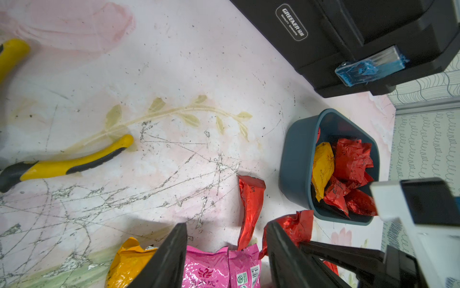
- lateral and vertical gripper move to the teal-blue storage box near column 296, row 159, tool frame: 0.110 m to the right and 0.052 m down
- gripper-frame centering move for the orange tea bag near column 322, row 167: 0.178 m to the right and 0.088 m down
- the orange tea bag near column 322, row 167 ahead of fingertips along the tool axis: 0.183 m
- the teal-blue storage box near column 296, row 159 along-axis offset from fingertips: 0.152 m
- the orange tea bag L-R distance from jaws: 0.178 m to the right
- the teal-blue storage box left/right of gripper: Right
